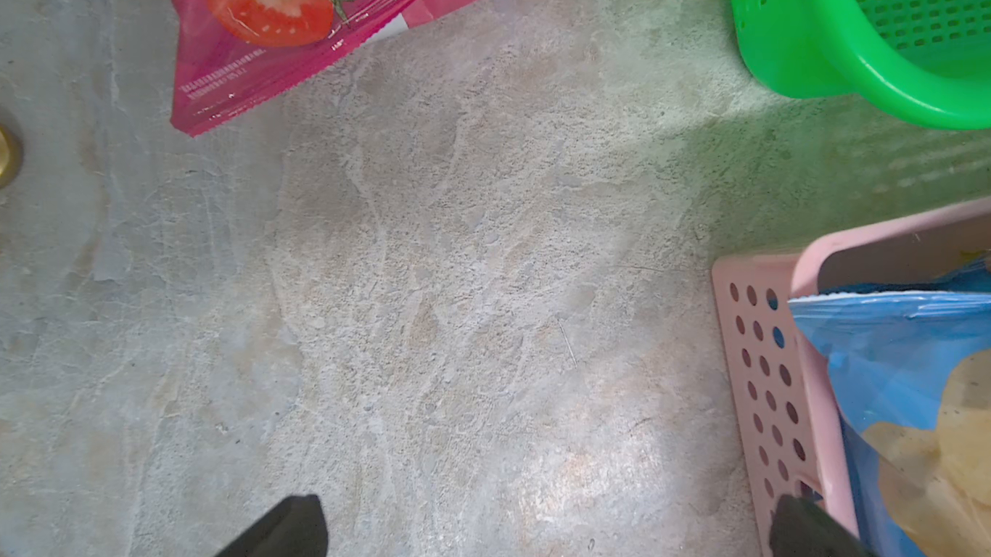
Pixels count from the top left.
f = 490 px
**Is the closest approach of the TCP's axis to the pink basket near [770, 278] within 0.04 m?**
No.

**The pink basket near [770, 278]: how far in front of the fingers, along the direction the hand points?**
About 0.098 m.

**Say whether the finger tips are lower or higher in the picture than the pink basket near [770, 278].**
Lower.

